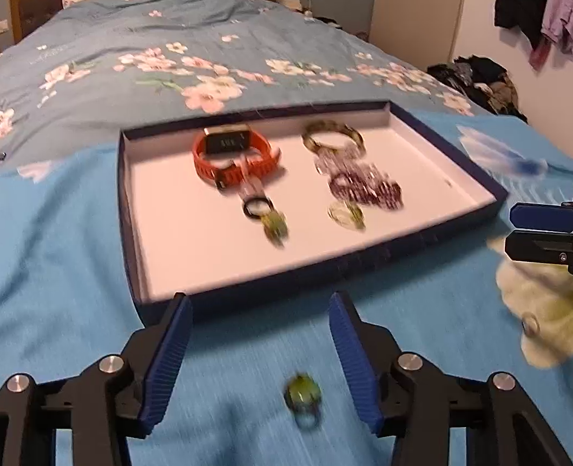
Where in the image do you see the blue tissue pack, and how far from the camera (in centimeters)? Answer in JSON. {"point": null, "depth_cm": null}
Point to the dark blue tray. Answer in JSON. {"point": [310, 269]}
